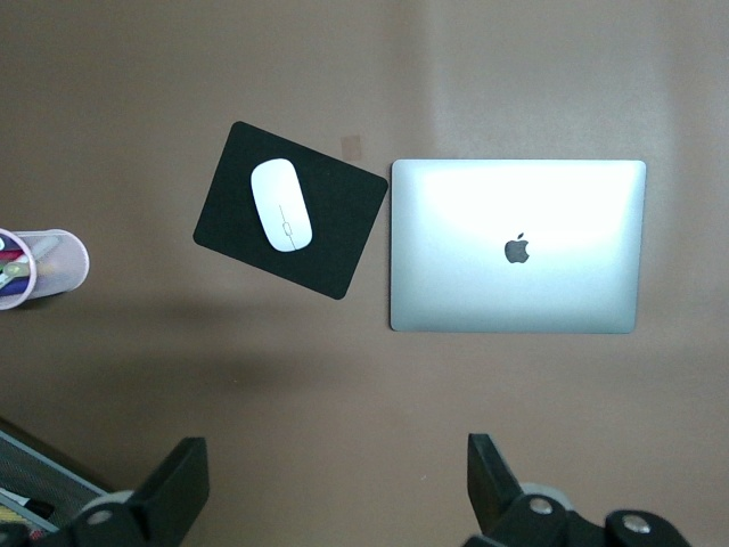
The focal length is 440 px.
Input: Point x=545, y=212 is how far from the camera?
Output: 533 mm
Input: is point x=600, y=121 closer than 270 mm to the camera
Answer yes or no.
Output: no
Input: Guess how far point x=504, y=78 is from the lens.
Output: 523 mm
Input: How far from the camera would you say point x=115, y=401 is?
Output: 592 mm
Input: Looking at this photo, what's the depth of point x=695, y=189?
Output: 528 mm
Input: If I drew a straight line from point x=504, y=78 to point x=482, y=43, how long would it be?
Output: 48 mm
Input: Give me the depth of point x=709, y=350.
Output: 549 mm
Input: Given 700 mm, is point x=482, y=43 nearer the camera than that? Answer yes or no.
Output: yes
